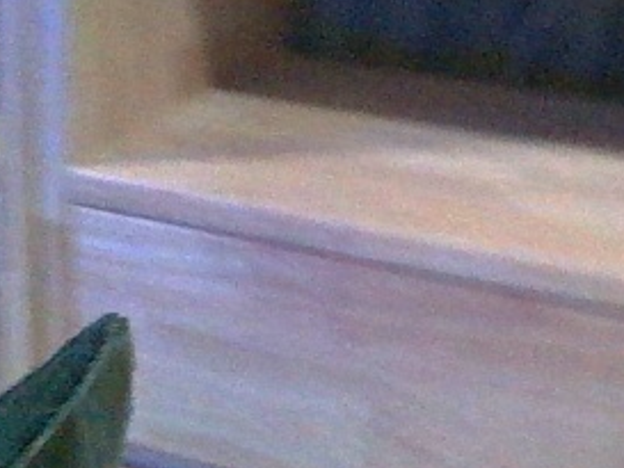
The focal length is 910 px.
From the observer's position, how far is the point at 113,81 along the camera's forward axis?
473 mm

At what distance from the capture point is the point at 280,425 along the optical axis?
46.8 centimetres

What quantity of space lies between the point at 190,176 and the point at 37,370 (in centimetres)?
36.8

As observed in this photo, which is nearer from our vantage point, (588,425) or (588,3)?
(588,425)

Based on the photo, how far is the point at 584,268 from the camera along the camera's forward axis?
0.381 m

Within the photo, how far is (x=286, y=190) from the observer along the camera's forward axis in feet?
1.449

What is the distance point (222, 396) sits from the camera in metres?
0.473

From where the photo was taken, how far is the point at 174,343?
1.545 ft

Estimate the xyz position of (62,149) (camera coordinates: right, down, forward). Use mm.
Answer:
(-120, -42, 454)

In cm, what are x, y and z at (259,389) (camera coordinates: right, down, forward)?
(-2.5, 7.6, 46.3)

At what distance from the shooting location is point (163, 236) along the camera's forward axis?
44.9cm

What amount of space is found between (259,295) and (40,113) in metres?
0.137

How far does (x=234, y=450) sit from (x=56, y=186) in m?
0.161

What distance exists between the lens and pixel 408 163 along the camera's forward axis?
0.489 metres

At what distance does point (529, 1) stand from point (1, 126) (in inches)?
16.09

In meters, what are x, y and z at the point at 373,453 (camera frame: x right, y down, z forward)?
(0.031, 0.106, 0.455)

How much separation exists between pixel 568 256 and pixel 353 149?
15.8 cm

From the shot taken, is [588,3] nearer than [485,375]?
No

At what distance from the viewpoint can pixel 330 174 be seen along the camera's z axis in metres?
0.465

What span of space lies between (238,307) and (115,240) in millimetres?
70
